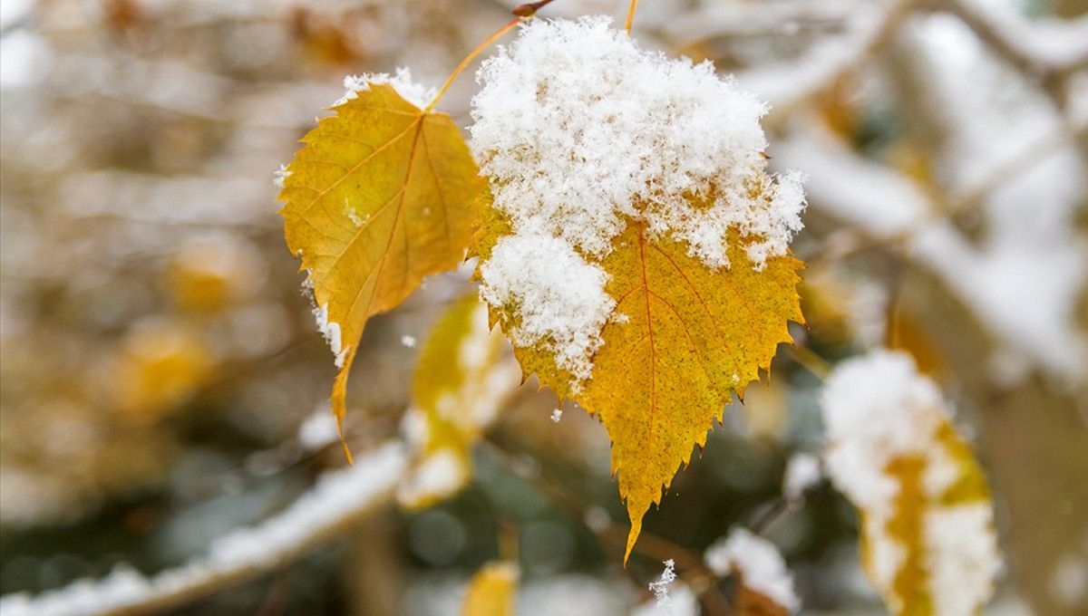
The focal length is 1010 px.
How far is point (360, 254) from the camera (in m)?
0.12
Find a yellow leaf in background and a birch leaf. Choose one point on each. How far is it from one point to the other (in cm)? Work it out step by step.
Yellow leaf in background: pixel (374, 211), depth ≈ 11.9 cm
Birch leaf: pixel (665, 350), depth ≈ 10.3 cm
Gap in the image plane ≈ 3.6 cm
Depth gap = 11.9 - 10.3 = 1.6 cm
Distance = √(gap in the image plane² + depth gap²) = √(3.6² + 1.6²) = 3.9 cm
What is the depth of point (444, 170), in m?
0.13
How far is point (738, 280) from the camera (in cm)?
10.4
